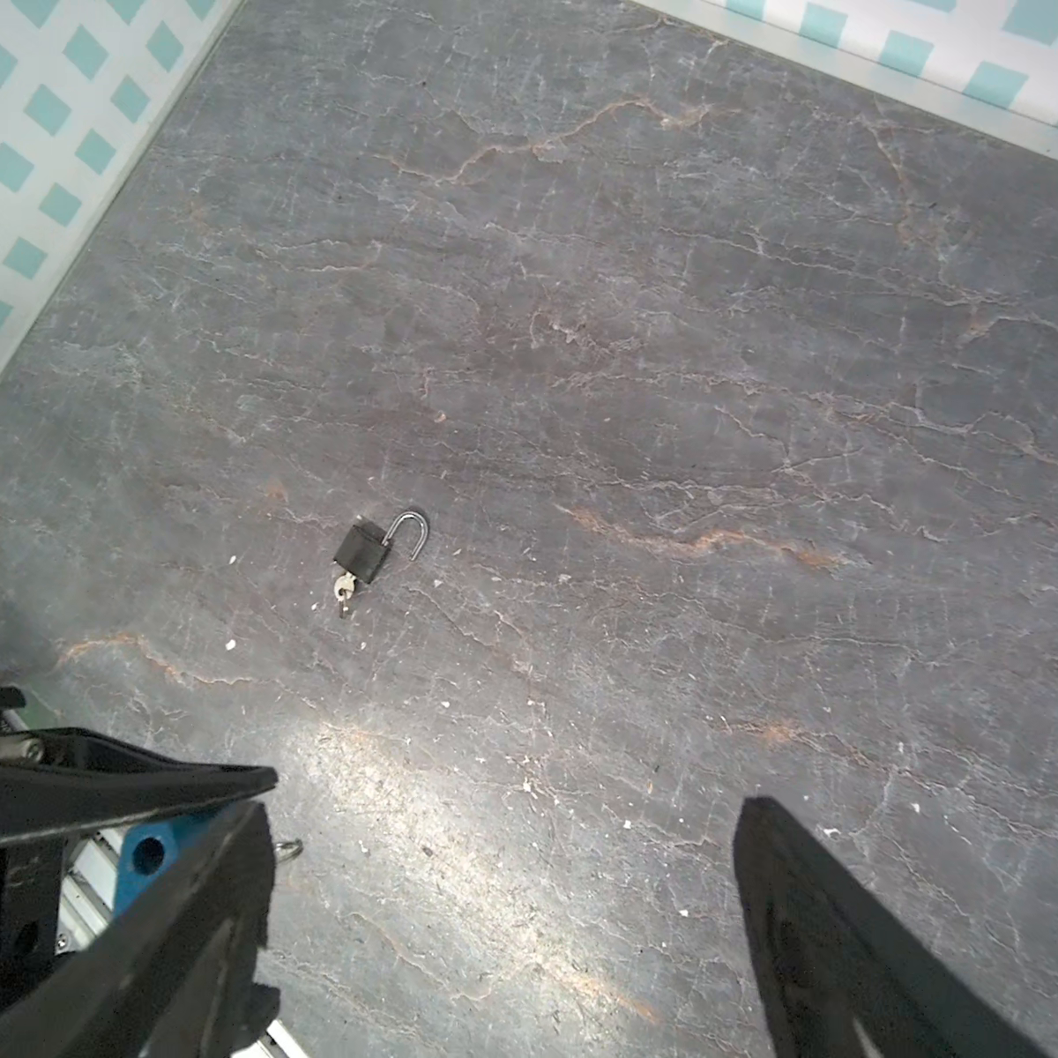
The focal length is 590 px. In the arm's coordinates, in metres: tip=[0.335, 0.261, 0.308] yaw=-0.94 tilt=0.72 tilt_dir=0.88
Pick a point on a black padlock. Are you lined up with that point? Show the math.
Black padlock: pixel (361, 552)
Spot straight below the gripper: (597, 699)
Error right in the image ≈ -0.163 m
Error up in the image ≈ 0.093 m
Image right, in the arm's axes = (cos(yaw), sin(yaw)) = (cos(-0.94), sin(-0.94)) = (0.590, -0.808)
Image up, in the arm's axes = (-sin(yaw), cos(yaw)) = (0.808, 0.590)
Move = error right · image right + error up · image up = -0.163 · (0.590, -0.808) + 0.093 · (0.808, 0.590) = (-0.021, 0.187) m
Target = tip + move = (0.335, 0.261) + (-0.021, 0.187) = (0.314, 0.448) m
Length of the move = √((-0.021)² + 0.187²) = 0.188 m
Lined up (within 0.02 m)? 0.188 ≥ 0.02, so no
